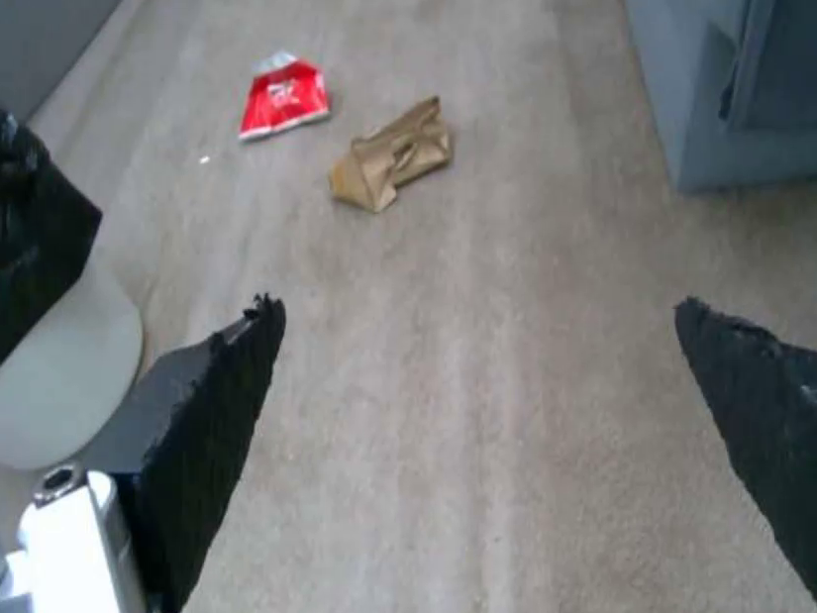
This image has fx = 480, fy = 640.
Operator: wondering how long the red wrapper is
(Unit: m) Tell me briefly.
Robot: Roughly 0.147 metres at its longest.
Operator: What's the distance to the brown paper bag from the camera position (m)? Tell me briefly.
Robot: I'd say 0.677 metres.
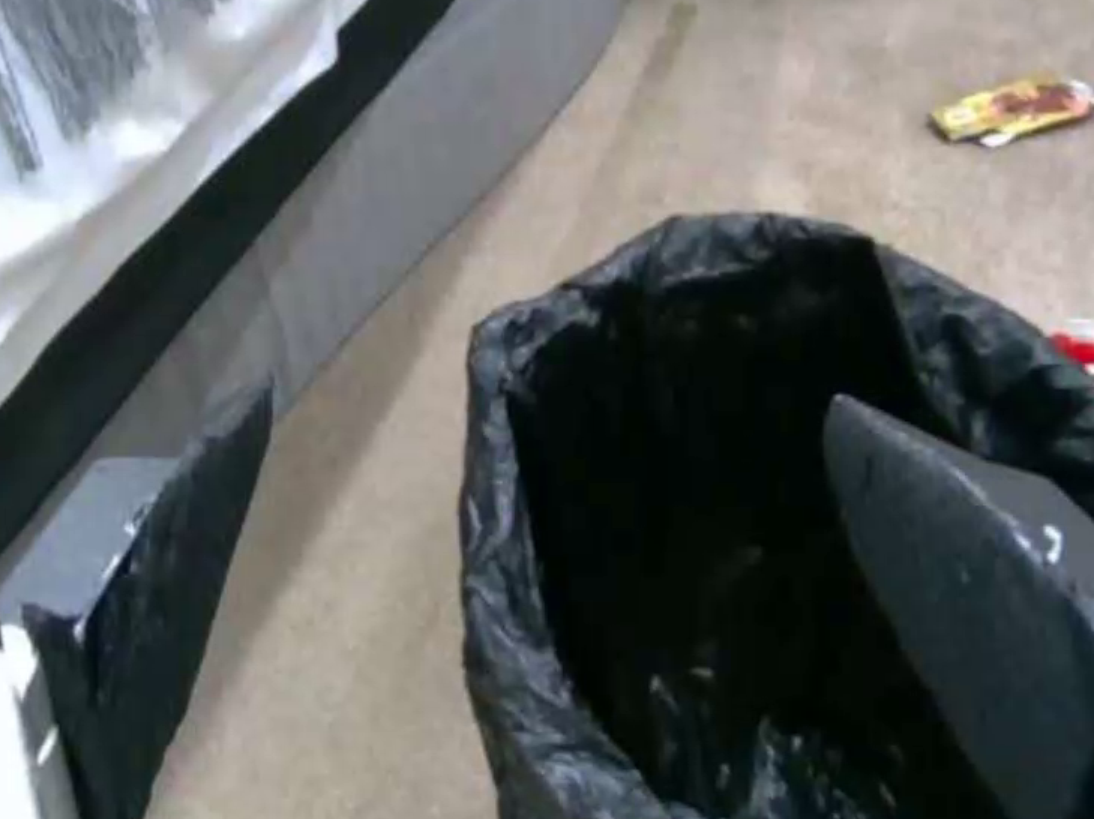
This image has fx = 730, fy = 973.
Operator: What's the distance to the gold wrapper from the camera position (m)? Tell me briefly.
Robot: I'd say 0.885 metres.
